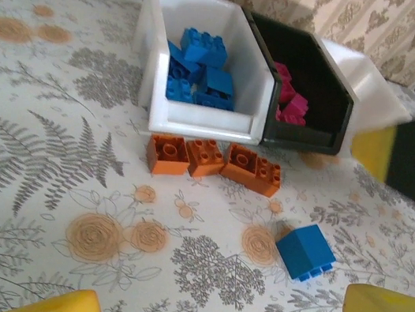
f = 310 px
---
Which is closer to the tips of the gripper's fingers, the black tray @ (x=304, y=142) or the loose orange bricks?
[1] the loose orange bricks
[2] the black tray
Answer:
1
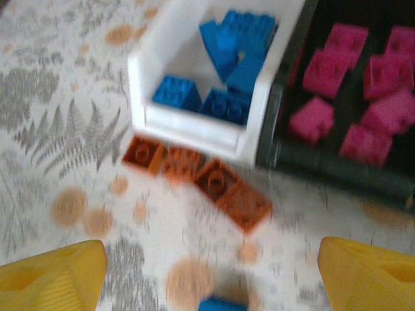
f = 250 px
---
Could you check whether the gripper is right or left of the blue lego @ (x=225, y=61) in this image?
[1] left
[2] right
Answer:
1
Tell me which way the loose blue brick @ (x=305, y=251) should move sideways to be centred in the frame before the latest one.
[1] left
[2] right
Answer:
1
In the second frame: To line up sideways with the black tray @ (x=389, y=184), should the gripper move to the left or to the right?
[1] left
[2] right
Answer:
2
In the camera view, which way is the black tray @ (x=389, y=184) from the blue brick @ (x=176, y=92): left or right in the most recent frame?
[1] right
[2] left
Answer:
1
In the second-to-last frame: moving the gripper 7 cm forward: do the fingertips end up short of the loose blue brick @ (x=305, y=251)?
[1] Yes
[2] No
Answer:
1
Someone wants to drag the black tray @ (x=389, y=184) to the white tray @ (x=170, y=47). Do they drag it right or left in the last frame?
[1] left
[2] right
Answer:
1
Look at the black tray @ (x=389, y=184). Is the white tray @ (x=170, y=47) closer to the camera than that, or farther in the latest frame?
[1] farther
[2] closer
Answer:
1
